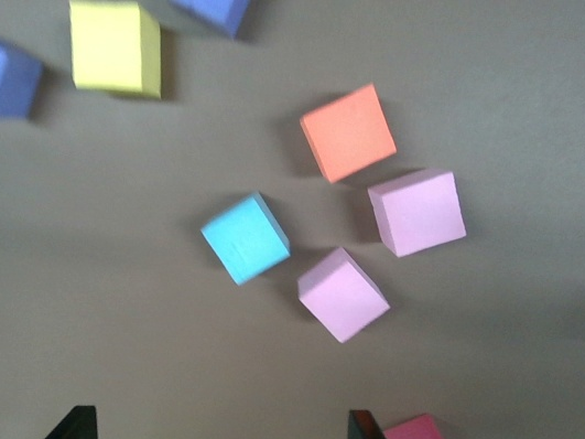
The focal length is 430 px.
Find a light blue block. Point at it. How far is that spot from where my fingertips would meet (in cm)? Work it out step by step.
Where the fingertips would meet: at (223, 430), depth: about 16.4 cm
Light blue block: at (245, 236), depth: about 39.6 cm
Forward = object depth - fingertip depth = 39.6 - 16.4 = 23.2 cm
Right of the fingertips: about 0.6 cm
Down from the fingertips: about -9.2 cm
Straight-line distance = sqrt(forward^2 + right^2 + down^2) = sqrt(23.2^2 + 0.6^2 + (-9.2)^2) = 25.0 cm
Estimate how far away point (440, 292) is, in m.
0.46
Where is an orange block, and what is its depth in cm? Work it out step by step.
Pixel: (348, 135)
Opposite edges: (313, 151), (384, 118)
Span in pixels = sqrt((384 - 313)^2 + (151 - 118)^2) = 78 px
True span: about 6.4 cm
Depth = focal length * true span / span in pixels = 430 * 6.4 / 78 = 35.3 cm
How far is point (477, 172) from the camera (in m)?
0.42
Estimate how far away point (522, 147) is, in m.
0.41
